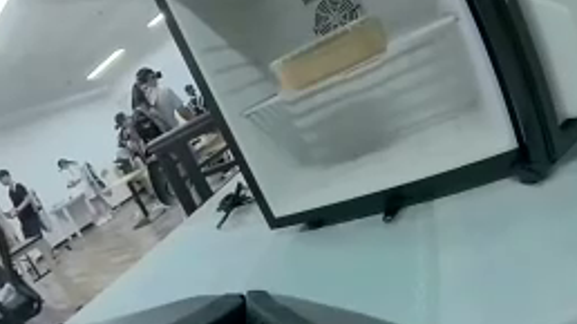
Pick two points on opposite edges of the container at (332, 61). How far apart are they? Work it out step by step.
True span ≈ 14.8 cm
Edge pixels: (281, 82), (383, 31)
Span in pixels = sqrt((383 - 281)^2 + (82 - 31)^2) = 114 px
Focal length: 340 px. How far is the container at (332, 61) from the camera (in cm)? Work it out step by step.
Depth = focal length * true span / span in pixels = 340 * 14.8 / 114 = 44.1 cm
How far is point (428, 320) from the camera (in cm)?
25.8
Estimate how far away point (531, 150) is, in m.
0.326
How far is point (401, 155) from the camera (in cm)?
50.2
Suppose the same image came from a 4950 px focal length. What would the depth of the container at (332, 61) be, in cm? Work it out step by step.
Depth = focal length * true span / span in pixels = 4950 * 14.8 / 114 = 642.6 cm
